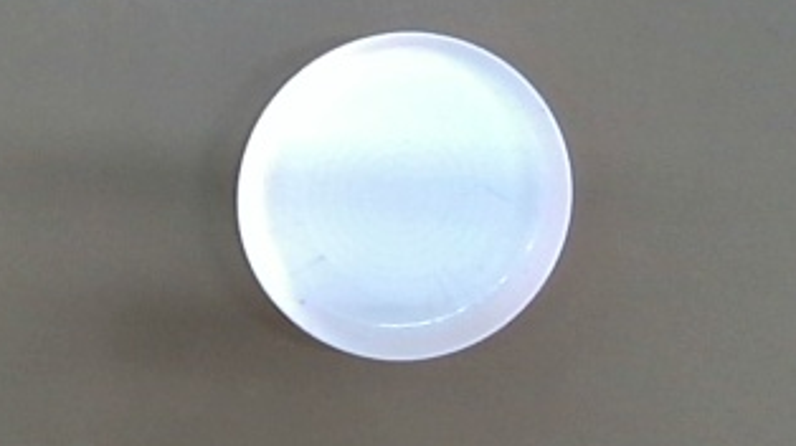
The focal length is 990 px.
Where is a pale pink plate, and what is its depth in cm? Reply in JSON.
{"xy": [401, 198], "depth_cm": 56.1}
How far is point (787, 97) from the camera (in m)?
0.555
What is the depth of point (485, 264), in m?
0.566
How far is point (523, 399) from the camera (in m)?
0.584
